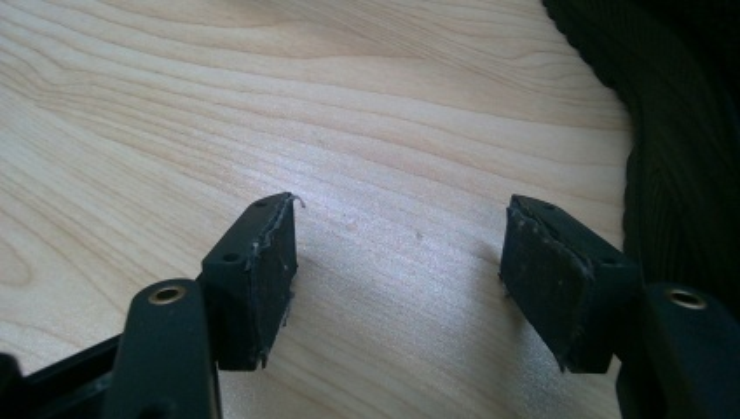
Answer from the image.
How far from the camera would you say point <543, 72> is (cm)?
14.6 centimetres.
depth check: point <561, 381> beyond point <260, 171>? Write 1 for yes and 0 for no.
0
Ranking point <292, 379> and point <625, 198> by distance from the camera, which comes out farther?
Point <625, 198>.
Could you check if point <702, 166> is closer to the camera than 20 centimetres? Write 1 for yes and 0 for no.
1
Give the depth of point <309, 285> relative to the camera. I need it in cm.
10.5 centimetres.
